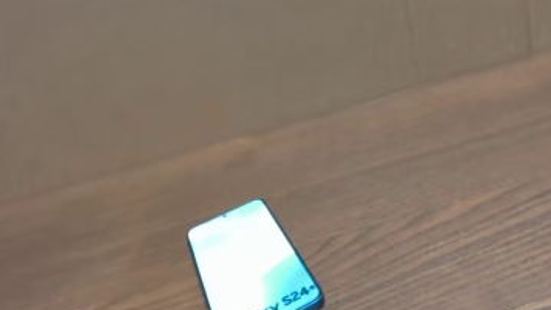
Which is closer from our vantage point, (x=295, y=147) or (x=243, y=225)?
(x=243, y=225)

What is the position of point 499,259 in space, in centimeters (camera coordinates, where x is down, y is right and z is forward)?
(7.1, 15.2, 32.2)

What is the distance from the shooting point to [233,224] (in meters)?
0.449

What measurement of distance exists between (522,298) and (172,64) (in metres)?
0.457

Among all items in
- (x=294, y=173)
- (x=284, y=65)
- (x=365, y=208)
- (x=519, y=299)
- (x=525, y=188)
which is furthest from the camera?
(x=284, y=65)

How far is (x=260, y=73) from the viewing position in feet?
2.003

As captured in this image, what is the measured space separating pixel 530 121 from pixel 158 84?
1.363 ft

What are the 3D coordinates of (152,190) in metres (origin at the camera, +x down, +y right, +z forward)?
(0.040, -0.135, 0.582)

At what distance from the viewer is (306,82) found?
2.020ft

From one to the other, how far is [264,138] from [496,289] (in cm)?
36.1

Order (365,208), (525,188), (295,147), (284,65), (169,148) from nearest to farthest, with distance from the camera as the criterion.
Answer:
(525,188), (365,208), (295,147), (284,65), (169,148)

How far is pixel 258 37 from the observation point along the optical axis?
0.593 meters

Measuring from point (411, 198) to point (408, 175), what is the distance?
3.8cm

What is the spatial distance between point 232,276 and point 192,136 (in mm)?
289

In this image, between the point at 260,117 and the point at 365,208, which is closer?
the point at 365,208

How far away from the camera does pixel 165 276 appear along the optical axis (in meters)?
0.430

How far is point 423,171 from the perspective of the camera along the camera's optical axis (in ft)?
1.453

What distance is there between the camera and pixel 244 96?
0.622 meters

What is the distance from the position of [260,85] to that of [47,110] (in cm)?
24.9

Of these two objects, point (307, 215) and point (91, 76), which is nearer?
point (307, 215)

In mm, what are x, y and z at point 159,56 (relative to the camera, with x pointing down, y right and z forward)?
(-113, -130, 601)

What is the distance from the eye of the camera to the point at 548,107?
0.475 m

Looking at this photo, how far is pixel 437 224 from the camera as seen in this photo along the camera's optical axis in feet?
1.229
